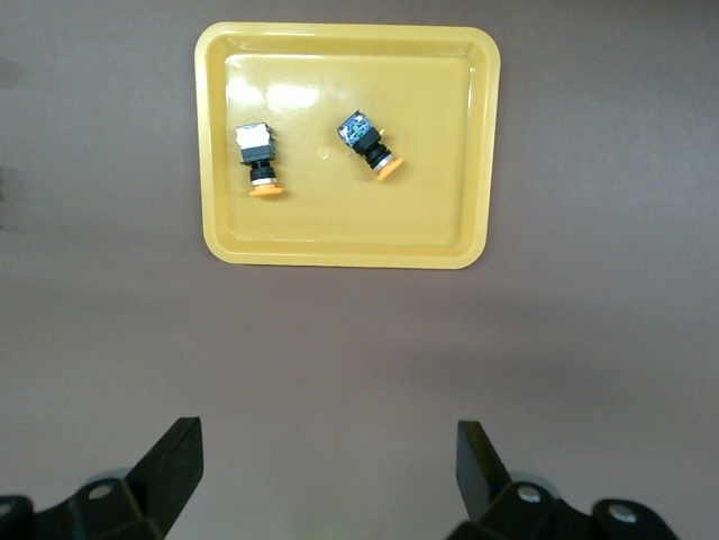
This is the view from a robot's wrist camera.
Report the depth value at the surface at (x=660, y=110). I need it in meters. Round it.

about 0.51 meters

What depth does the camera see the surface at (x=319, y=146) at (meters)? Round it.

about 0.52 meters

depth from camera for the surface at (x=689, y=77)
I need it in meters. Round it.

about 0.50 meters

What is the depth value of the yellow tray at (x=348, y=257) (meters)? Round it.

about 0.53 meters

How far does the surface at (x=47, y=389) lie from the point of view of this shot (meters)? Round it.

about 0.59 meters

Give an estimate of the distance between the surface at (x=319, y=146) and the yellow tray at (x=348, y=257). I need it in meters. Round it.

about 0.14 meters

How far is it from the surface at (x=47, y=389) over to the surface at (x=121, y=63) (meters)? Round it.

about 0.44 meters

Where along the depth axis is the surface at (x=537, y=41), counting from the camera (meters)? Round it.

about 0.49 meters

